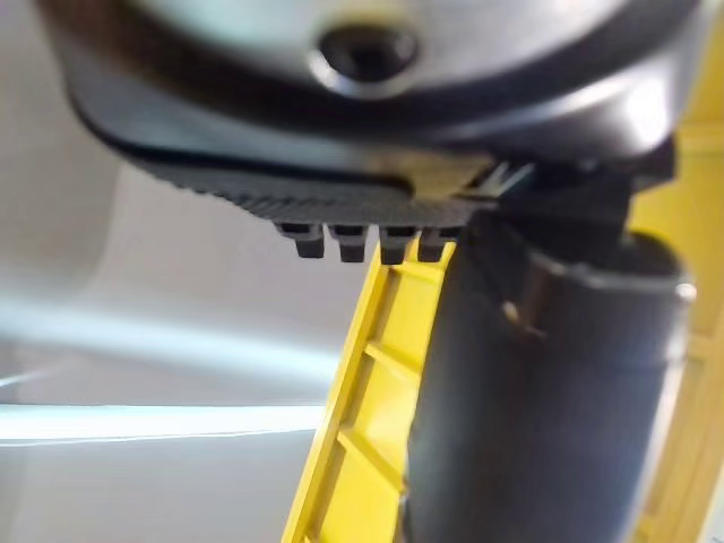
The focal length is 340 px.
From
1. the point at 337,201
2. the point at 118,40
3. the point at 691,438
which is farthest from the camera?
the point at 691,438

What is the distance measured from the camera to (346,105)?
0.147 feet

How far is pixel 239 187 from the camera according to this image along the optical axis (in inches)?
2.41

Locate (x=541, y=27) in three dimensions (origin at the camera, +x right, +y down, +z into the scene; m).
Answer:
(0.020, -0.032, 0.040)

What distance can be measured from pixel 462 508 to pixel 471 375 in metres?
0.025

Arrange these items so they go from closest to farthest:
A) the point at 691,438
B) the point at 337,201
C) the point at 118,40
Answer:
the point at 118,40, the point at 337,201, the point at 691,438

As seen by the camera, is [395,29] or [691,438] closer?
[395,29]

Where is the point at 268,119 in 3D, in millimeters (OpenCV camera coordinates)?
(-15, -24, 46)

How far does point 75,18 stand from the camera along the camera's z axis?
0.118ft

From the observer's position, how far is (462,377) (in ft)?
0.202

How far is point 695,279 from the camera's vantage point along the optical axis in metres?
0.144

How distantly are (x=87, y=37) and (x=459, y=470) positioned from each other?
0.272 feet

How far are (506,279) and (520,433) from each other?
25 millimetres

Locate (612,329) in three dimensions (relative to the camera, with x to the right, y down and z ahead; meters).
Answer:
(0.034, 0.005, 0.048)

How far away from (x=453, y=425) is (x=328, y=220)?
53 millimetres

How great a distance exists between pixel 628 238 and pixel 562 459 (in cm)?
3.6

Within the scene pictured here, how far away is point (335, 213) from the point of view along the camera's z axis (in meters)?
0.075

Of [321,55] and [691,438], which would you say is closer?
[321,55]

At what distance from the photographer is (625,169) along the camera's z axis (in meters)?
0.053

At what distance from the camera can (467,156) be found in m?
0.049

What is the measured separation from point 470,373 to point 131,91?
6.6 centimetres

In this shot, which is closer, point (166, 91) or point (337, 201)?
point (166, 91)

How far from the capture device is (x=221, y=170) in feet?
0.183
